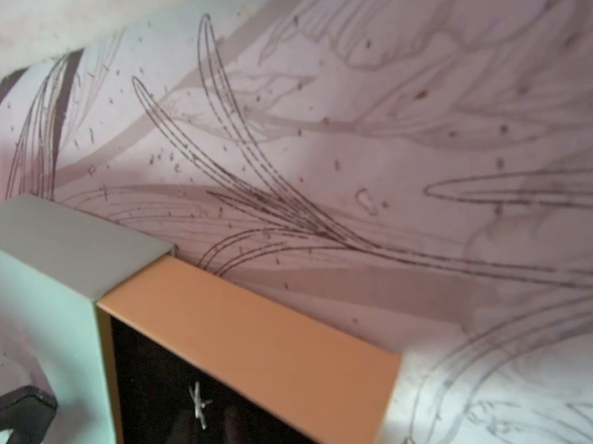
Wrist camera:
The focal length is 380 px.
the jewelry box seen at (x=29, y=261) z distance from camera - 105 mm
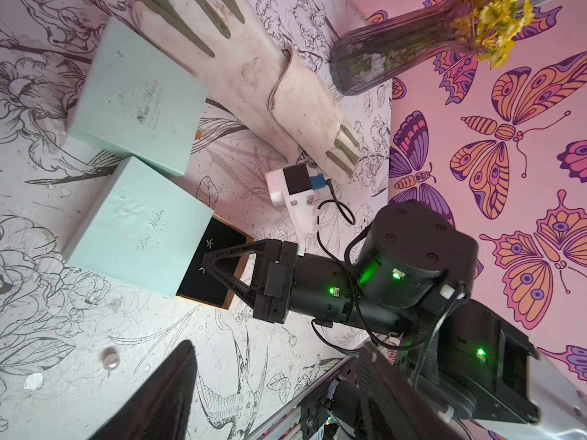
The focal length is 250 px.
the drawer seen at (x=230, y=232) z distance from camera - 296 mm
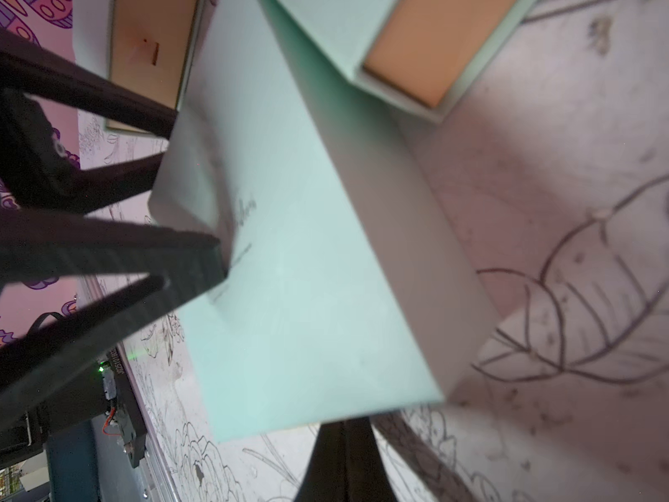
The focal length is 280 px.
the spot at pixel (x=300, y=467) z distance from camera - 131 mm
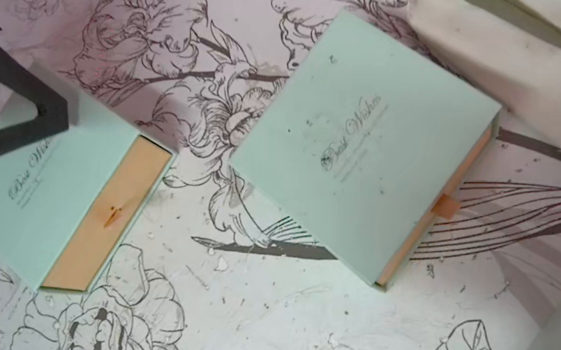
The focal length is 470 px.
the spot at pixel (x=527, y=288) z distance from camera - 199 mm
